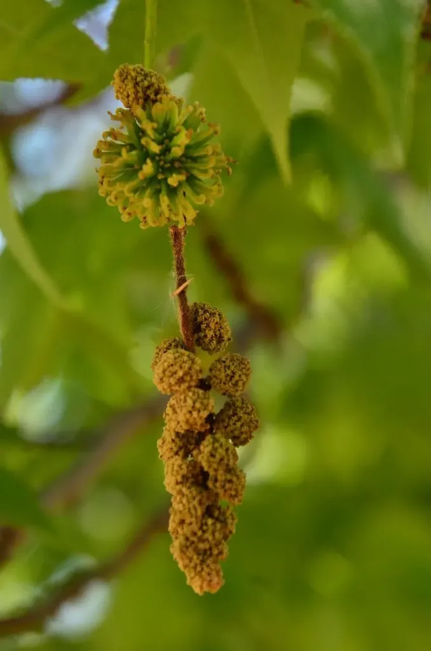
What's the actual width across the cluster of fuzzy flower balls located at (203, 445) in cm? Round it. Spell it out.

one centimetre

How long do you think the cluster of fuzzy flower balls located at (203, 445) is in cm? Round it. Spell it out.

three centimetres

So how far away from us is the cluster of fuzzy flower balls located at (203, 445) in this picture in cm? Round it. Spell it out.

twelve centimetres

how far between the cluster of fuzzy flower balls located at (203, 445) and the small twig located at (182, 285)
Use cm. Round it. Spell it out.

two centimetres

